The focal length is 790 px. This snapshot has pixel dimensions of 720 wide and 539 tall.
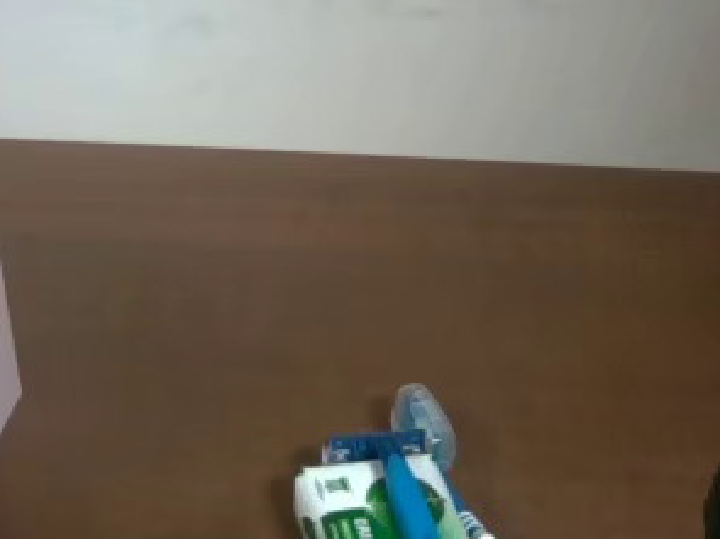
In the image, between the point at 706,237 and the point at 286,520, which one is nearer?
the point at 286,520

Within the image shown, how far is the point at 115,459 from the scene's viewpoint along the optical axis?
332 mm

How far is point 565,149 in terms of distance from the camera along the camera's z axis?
640 millimetres

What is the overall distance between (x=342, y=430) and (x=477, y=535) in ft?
0.285

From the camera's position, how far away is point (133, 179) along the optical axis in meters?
0.563

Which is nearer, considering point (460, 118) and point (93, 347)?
point (93, 347)

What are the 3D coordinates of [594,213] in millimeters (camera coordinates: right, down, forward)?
(162, -40, 577)

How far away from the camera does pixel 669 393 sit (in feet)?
1.346

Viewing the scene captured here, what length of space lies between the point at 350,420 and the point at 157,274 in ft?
0.521

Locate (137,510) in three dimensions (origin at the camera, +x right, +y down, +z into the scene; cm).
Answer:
(-8.9, 9.6, 31.1)

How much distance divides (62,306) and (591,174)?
414mm

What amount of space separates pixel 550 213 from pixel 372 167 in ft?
0.445

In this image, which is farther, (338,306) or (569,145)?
(569,145)

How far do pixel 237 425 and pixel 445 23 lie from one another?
353 mm

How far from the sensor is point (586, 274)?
0.502 metres

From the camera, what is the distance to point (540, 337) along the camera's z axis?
1.446 ft

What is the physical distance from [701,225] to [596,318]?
0.163m

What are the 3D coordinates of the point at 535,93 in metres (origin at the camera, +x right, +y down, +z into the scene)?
(0.131, -0.133, 0.613)

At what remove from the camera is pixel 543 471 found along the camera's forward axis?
1.161ft

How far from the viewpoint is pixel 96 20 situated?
0.559 meters

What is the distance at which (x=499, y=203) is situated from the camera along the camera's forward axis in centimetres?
57.6

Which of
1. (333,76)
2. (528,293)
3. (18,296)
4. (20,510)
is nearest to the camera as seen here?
(20,510)

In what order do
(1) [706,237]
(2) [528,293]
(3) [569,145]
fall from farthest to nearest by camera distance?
1. (3) [569,145]
2. (1) [706,237]
3. (2) [528,293]
